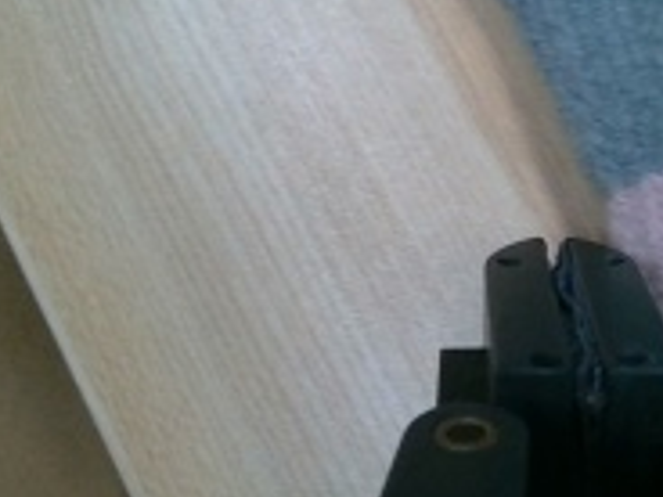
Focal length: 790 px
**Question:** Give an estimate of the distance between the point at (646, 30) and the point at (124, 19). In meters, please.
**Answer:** 0.089 m

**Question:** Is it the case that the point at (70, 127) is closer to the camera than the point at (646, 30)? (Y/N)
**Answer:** N

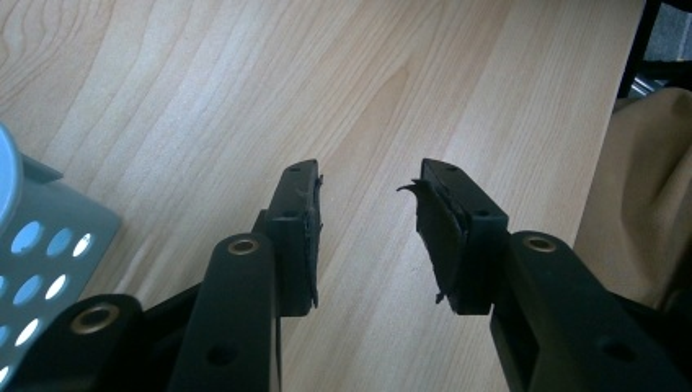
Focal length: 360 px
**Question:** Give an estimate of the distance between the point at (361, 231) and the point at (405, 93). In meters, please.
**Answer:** 0.076 m

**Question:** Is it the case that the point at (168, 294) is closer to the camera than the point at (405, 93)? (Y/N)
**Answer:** Y

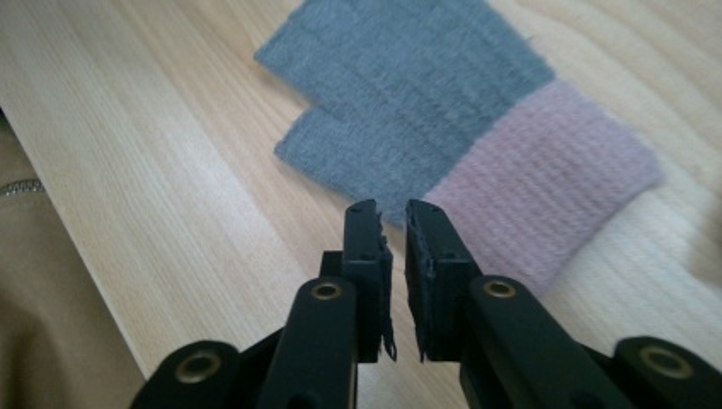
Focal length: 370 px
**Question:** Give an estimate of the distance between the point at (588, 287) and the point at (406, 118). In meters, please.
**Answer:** 0.093 m

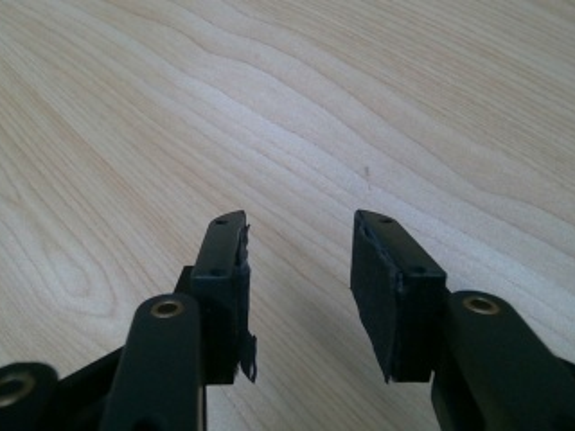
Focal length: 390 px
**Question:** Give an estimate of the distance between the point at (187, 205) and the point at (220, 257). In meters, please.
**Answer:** 0.081 m

